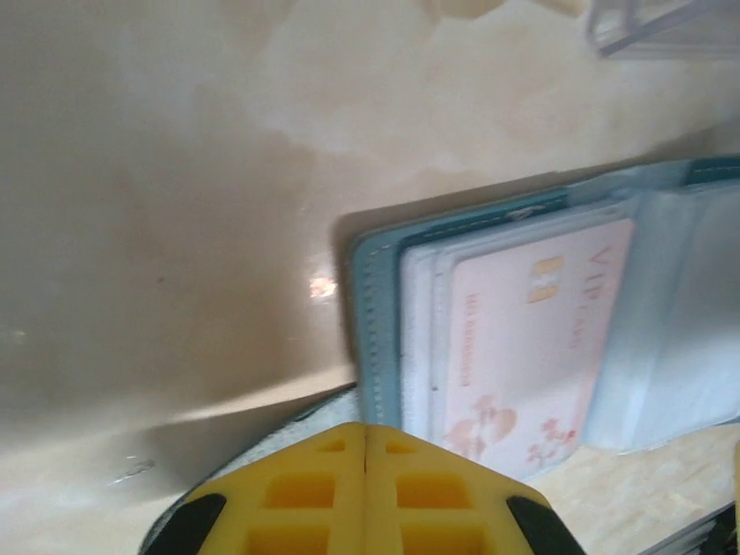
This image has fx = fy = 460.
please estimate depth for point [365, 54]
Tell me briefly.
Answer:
About 0.08 meters from the camera.
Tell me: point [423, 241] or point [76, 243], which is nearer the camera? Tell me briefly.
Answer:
Point [76, 243] is closer to the camera.
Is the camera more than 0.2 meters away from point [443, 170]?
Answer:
No
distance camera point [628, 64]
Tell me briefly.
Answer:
That's 0.11 meters.
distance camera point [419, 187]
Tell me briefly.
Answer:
Roughly 0.10 meters from the viewpoint.
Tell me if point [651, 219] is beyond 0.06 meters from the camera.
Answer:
Yes
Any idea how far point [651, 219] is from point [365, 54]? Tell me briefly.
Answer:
It's about 0.09 meters.
